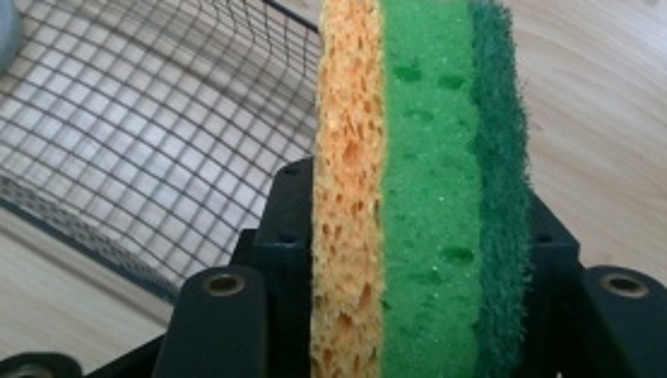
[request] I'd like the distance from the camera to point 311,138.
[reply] approx. 32.0 cm
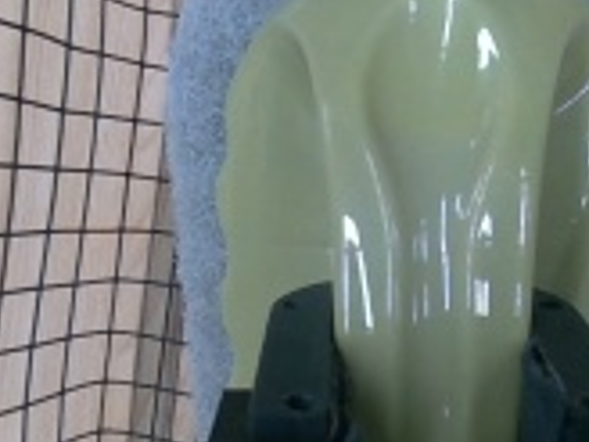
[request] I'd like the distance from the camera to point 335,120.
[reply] approx. 9.1 cm
